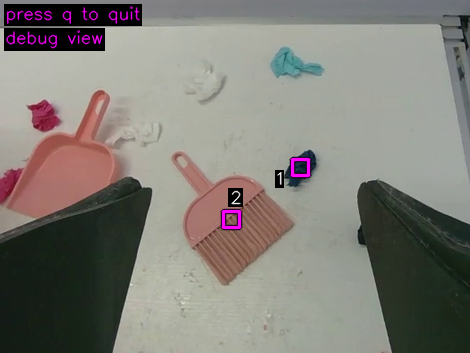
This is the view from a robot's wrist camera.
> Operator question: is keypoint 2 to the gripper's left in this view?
yes
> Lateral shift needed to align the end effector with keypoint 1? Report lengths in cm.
right 5.9 centimetres
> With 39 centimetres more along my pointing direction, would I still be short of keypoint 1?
no
